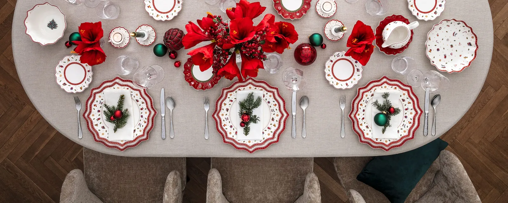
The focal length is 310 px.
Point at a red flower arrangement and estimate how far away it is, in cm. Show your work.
Position in the image: (360, 43)
Opposite edges: (359, 62), (362, 22)
Span in the image = √((362 - 359)² + (62 - 22)²) = 40 px
True span ≈ 16.6 cm
Distance = focal length · true span / span in the image = 310 · 16.6 / 40 = 128.7 cm
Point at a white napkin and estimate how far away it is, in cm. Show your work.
Position in the image: (127, 105)
Opposite edges: (116, 88), (123, 140)
Span in the image = √((123 - 116)² + (140 - 88)²) = 52 px
True span ≈ 24.5 cm
Distance = focal length · true span / span in the image = 310 · 24.5 / 52 = 146.1 cm
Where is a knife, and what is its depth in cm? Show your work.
Position in the image: (163, 112)
Opposite edges: (162, 88), (163, 138)
Span in the image = √((163 - 162)² + (138 - 88)²) = 50 px
True span ≈ 23.8 cm
Distance = focal length · true span / span in the image = 310 · 23.8 / 50 = 147.6 cm
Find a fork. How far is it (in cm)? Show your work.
Position in the image: (78, 123)
Opposite edges: (76, 96), (80, 138)
Span in the image = √((80 - 76)² + (138 - 96)²) = 42 px
True span ≈ 19.7 cm
Distance = focal length · true span / span in the image = 310 · 19.7 / 42 = 145.4 cm
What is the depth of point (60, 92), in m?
1.444
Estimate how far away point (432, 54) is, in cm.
145.0
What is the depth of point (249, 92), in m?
1.440
